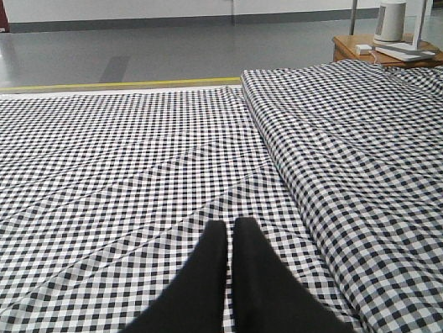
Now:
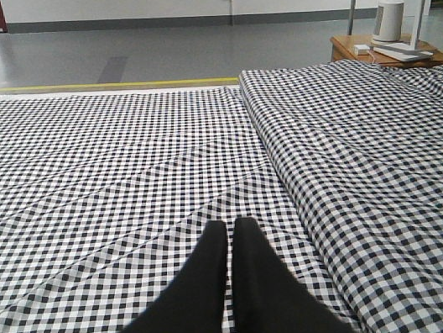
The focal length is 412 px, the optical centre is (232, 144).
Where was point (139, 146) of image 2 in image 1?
[141, 146]
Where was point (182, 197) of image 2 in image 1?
[184, 196]
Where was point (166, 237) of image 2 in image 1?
[168, 236]
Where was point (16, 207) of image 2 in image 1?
[19, 206]
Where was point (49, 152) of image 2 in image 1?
[52, 151]
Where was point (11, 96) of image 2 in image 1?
[13, 95]
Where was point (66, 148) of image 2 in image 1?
[68, 147]
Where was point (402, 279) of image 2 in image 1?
[403, 278]
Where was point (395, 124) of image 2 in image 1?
[397, 123]
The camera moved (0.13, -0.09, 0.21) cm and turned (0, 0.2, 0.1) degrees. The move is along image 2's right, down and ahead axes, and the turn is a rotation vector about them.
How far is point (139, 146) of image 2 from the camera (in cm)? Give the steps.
In image 1: (141, 146)
Lens distortion: small
With the camera's turn undone = (141, 146) rotated by (0, -0.2, -0.1) degrees = (139, 146)
Parallax in x = 139 - 139 = 0 px, too small to triangulate
Depth ≈ 111.9 cm
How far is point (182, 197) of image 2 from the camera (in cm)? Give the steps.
In image 1: (184, 196)
Lens distortion: small
With the camera's turn undone = (184, 196) rotated by (0, -0.2, -0.1) degrees = (183, 196)
Parallax in x = 183 - 182 = 1 px, too small to triangulate
Depth ≈ 90.6 cm
